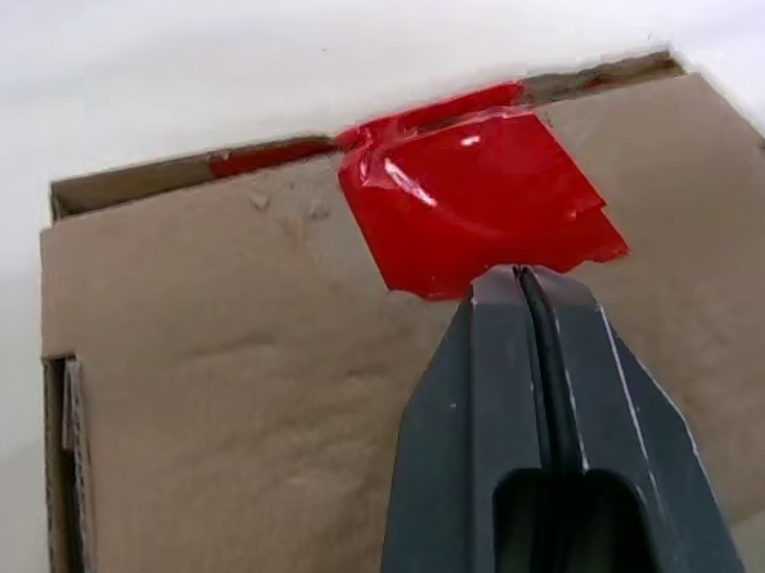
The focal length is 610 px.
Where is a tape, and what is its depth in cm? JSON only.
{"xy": [473, 197], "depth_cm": 11.9}
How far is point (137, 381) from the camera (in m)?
0.09
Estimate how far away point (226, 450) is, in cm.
8.7
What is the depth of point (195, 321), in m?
0.10
